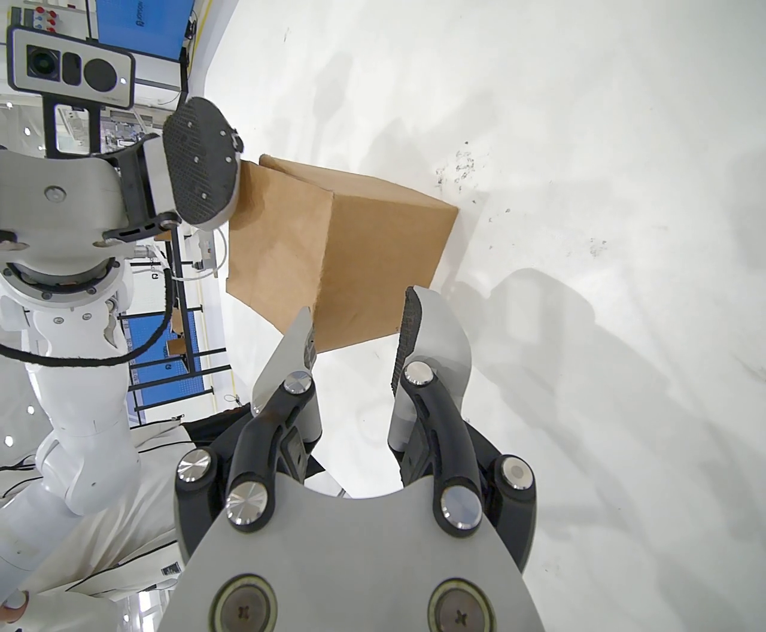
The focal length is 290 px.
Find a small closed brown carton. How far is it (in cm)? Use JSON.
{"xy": [359, 251], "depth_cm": 12.6}
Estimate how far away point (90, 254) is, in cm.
15.6
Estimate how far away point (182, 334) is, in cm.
129.7
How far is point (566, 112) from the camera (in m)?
0.106
